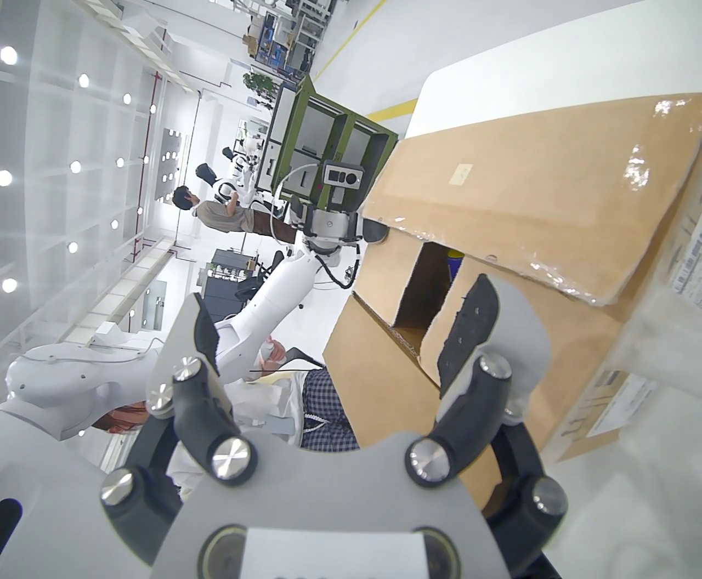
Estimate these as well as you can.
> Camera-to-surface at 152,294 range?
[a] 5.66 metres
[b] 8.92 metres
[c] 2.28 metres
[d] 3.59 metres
a
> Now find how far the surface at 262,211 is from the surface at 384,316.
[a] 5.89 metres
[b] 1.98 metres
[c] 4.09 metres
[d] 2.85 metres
d
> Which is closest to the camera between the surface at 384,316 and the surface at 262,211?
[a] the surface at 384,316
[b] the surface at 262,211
a
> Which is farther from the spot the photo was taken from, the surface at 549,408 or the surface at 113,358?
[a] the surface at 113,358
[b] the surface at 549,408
a
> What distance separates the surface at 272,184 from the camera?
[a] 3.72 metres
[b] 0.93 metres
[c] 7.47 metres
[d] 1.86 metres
d
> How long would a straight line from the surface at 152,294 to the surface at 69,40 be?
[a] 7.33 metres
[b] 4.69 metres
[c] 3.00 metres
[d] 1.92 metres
b
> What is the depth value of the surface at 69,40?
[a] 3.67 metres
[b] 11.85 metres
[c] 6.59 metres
a
